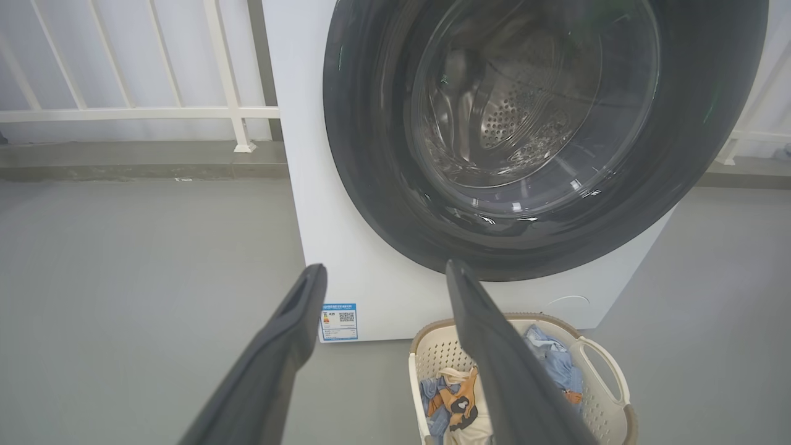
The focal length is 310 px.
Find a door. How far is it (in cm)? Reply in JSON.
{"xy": [370, 186], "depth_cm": 33.0}
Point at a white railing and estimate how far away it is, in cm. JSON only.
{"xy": [228, 111], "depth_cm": 79.5}
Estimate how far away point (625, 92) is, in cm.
34.6
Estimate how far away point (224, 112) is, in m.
0.797
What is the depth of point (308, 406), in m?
0.459
